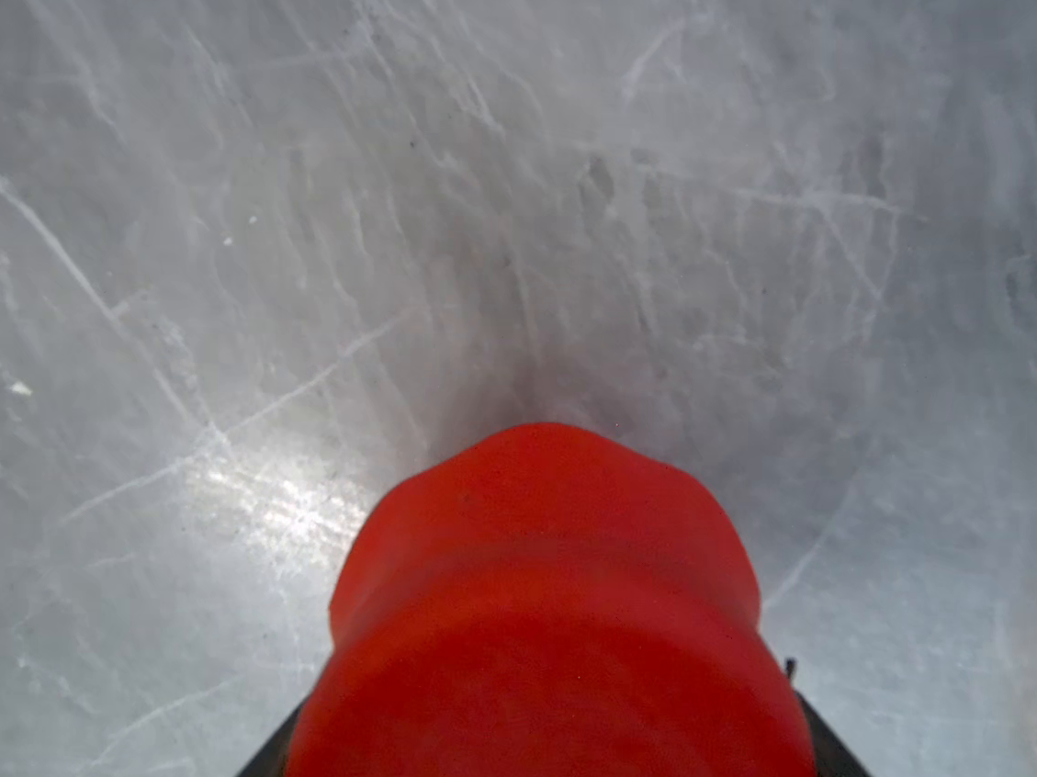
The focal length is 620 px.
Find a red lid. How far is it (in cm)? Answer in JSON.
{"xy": [550, 693], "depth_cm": 6.1}
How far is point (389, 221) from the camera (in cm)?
11.2
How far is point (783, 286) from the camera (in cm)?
11.9
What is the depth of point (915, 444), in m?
0.13
